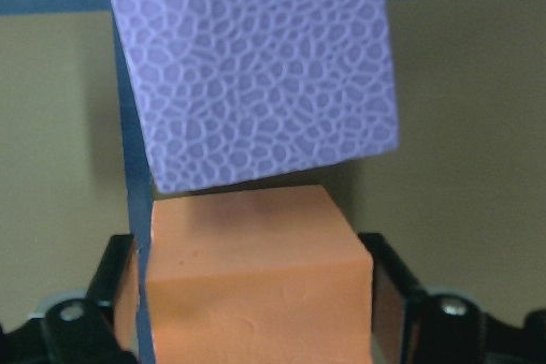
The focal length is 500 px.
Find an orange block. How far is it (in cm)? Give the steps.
Pixel: (260, 273)
Opposite edges: (147, 292), (370, 288)
Span in pixels = √((370 − 147)² + (292 − 288)²) = 223 px
Actual span ≈ 5.8 cm
Distance from the camera = focal length × actual span ÷ span in pixels = 500 × 5.8 ÷ 223 = 13.0 cm
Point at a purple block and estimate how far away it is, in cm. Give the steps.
Pixel: (250, 8)
Opposite edges: (129, 69), (385, 14)
Span in pixels = √((385 − 129)² + (69 − 14)²) = 262 px
Actual span ≈ 5.8 cm
Distance from the camera = focal length × actual span ÷ span in pixels = 500 × 5.8 ÷ 262 = 11.1 cm
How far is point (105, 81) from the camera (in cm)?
17.8
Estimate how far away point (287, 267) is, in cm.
12.9
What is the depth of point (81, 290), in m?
0.197
